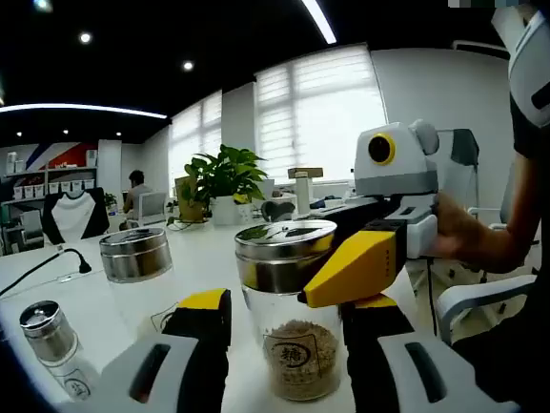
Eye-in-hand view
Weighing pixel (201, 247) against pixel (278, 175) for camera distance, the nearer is pixel (201, 247).
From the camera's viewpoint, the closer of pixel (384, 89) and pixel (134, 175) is pixel (384, 89).
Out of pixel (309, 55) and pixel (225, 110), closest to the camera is pixel (309, 55).
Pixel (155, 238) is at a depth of 0.11 m.
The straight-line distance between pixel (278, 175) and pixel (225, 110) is 1.42 m.
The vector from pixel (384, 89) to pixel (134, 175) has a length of 3.31 m.
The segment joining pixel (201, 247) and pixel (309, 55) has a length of 2.72 m.
